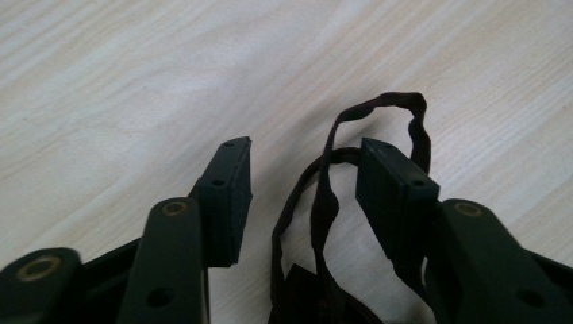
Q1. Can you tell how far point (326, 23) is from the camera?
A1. 13.1 centimetres, roughly.

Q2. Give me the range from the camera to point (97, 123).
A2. Point (97, 123) sits about 12.6 centimetres away.

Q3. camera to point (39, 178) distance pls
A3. About 12.4 centimetres from the camera.

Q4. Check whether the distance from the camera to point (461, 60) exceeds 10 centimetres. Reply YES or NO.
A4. YES

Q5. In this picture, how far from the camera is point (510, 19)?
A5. The camera is 13.5 centimetres from point (510, 19).

